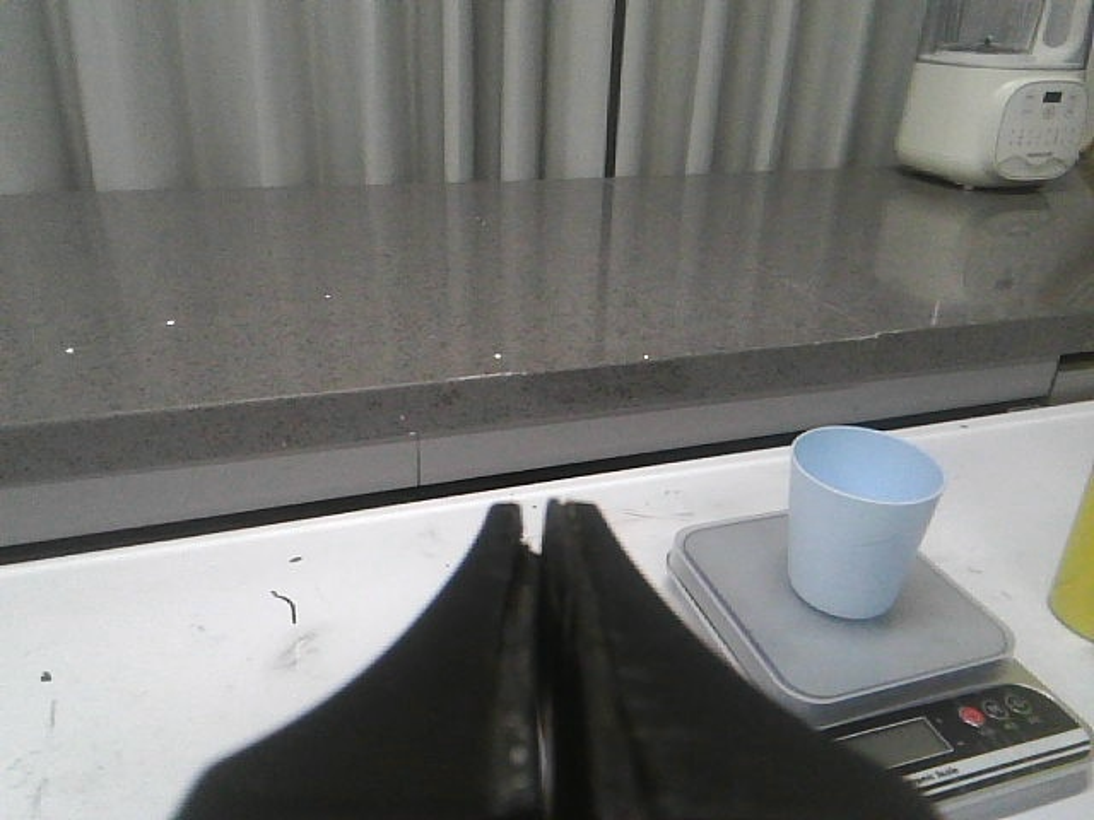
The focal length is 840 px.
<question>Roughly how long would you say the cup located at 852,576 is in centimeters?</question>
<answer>10.1</answer>
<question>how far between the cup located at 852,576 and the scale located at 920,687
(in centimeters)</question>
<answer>6.1</answer>
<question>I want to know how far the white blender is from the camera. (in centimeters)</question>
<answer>112.0</answer>
